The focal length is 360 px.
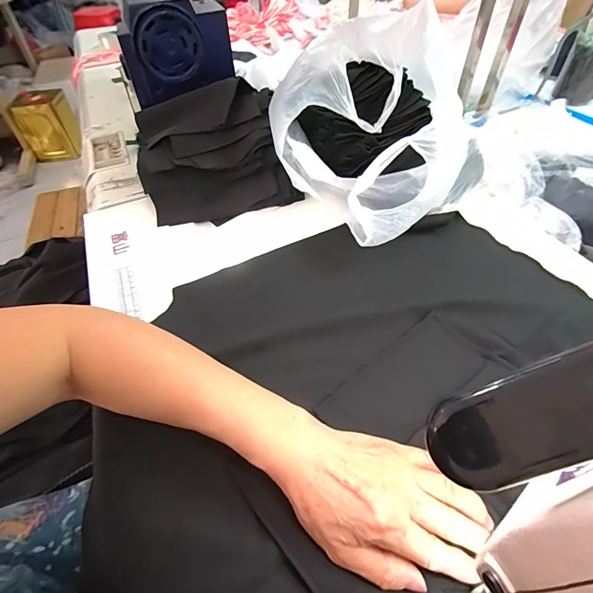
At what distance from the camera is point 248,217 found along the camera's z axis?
0.514 metres

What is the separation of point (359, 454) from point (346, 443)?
13mm

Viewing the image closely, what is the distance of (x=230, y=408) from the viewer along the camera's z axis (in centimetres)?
27.2

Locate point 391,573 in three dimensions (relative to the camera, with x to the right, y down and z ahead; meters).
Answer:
(0.058, 0.170, 0.232)

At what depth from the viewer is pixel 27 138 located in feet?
6.799

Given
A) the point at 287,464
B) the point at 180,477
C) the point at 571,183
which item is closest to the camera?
the point at 287,464

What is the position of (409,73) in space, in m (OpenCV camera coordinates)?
(0.168, -0.332, 0.523)

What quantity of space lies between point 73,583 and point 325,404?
0.962ft

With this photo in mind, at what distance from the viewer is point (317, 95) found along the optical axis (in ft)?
1.460

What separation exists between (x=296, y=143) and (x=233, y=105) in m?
0.120

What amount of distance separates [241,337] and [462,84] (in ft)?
2.289

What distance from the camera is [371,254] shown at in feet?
1.425

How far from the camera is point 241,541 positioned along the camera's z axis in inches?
10.12

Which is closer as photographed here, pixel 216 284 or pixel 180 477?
pixel 180 477

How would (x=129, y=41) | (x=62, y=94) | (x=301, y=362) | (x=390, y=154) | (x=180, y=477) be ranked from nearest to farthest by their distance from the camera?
(x=180, y=477) → (x=301, y=362) → (x=390, y=154) → (x=129, y=41) → (x=62, y=94)

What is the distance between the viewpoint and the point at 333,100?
45.6 centimetres

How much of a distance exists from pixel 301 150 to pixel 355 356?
0.306 m

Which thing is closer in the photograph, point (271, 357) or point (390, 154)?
point (271, 357)

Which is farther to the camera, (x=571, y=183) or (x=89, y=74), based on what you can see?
(x=89, y=74)

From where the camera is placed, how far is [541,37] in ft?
2.178

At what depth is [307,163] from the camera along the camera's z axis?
0.513 metres

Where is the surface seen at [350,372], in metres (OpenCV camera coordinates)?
(0.051, 0.071, 0.345)

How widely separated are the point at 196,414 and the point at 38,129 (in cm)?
250.8
